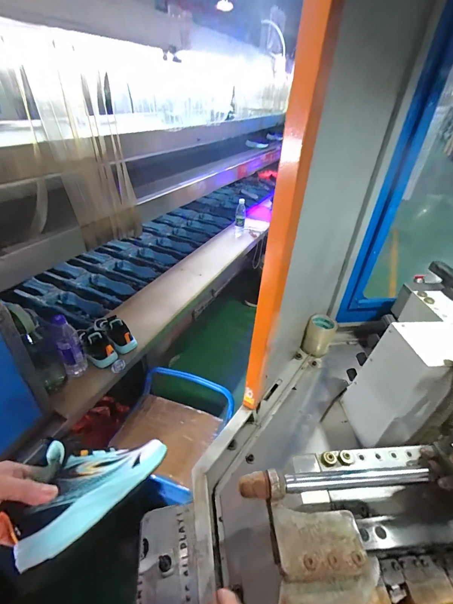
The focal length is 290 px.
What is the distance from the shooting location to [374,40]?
21.77 inches

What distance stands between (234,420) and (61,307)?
1.075 m

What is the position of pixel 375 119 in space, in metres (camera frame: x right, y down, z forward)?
(0.350, -0.429, 0.685)

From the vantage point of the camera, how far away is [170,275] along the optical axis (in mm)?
1449

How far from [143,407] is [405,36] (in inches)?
50.01

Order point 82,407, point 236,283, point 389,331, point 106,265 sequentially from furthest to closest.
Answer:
point 236,283
point 106,265
point 82,407
point 389,331

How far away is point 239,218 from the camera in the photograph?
69.10 inches

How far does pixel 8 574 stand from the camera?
956 mm

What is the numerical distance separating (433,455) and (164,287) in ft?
3.765

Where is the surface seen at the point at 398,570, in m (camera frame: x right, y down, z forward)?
(0.230, 0.358, 0.389)

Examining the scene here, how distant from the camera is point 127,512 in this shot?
44.47 inches

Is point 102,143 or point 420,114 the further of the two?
point 102,143

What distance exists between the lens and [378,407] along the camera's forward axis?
71.8cm

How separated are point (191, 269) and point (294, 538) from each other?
4.410ft

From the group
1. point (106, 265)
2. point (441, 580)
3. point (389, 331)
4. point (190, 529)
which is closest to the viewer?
point (441, 580)

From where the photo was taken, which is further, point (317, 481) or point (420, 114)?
point (420, 114)

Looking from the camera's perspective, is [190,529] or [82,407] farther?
[82,407]

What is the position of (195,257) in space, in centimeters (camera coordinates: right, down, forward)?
(-17.9, -25.6, 168.1)

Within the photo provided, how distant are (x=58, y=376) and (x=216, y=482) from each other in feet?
1.836

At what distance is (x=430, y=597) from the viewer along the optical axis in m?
0.371

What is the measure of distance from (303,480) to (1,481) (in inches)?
14.93

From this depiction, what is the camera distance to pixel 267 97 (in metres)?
1.989

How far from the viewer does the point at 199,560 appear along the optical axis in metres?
0.509
